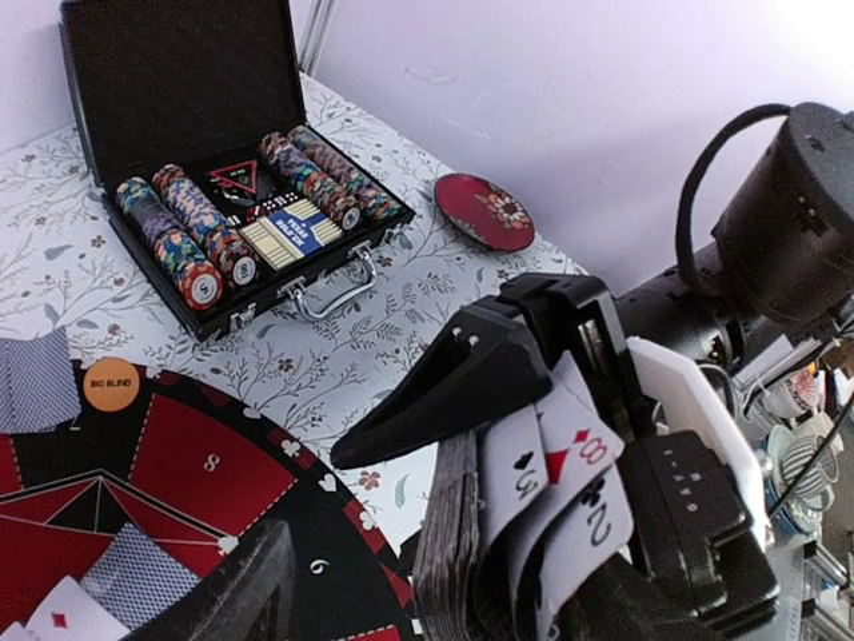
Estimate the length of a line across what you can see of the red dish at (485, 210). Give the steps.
True span ≈ 15.9 cm
Edges: (437, 183), (532, 242)
Span in the image = √((532 - 437)² + (242 - 183)²) = 112 px
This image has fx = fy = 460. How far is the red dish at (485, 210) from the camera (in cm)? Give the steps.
Distance = focal length × true span / span in the image = 460 × 15.9 / 112 = 65.3 cm
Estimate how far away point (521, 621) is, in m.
0.078
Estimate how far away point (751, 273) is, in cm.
12.9
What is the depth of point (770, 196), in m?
0.111
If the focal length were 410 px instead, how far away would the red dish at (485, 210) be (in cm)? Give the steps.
Distance = focal length × true span / span in the image = 410 × 15.9 / 112 = 58.2 cm
